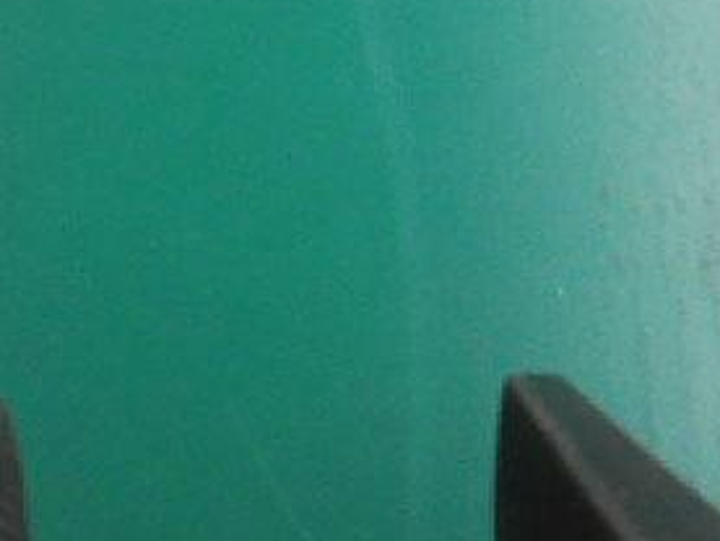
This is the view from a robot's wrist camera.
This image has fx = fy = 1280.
> I want the one farther from the camera, point (120, 165) or point (614, 407).
Point (120, 165).
> Range to point (300, 303)?
Approximately 413 mm.
> Point (347, 19) is how far from the camera?
Approximately 433 mm.
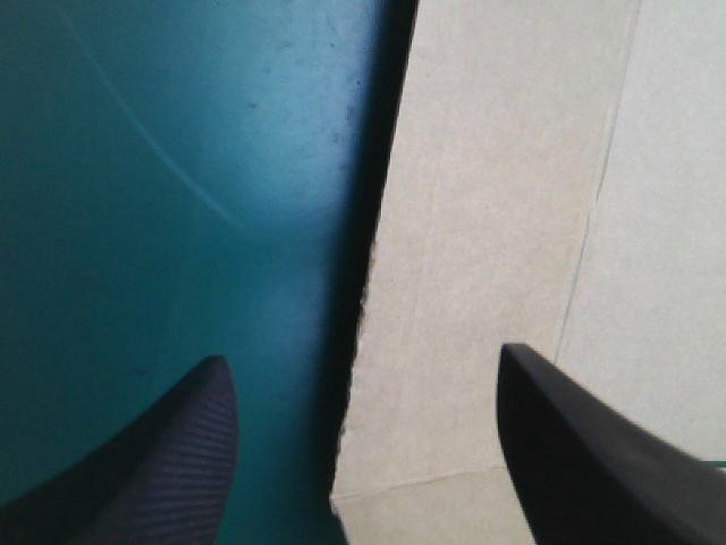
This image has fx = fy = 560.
> I want the one farther from the camera, point (183, 91) or point (442, 295).
Point (442, 295).
> Range to point (660, 370)?
Approximately 253 mm.
> Point (304, 393) is how far from the camera?
Approximately 215 mm.
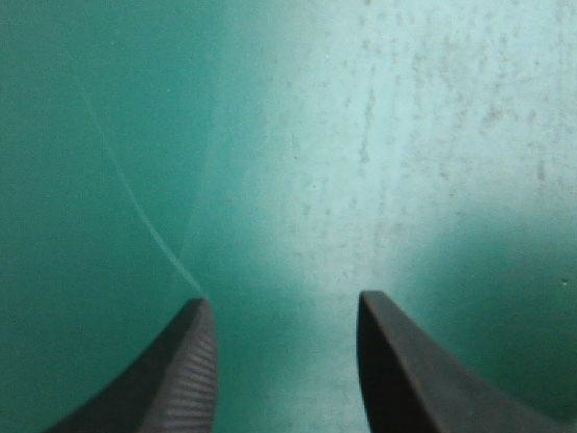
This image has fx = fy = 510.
> I want the one farther from the camera, point (172, 411) or point (184, 277).
Point (184, 277).
> Range to point (569, 180)?
Approximately 234 mm.
> Point (390, 318) is how far from the camera?
Approximately 102 mm.
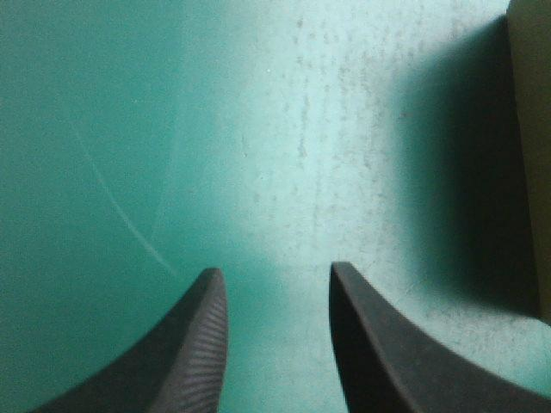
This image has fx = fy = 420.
> Range to point (244, 266)?
Approximately 219 mm.
> Point (245, 372) is how far from the camera?
Approximately 212 mm.
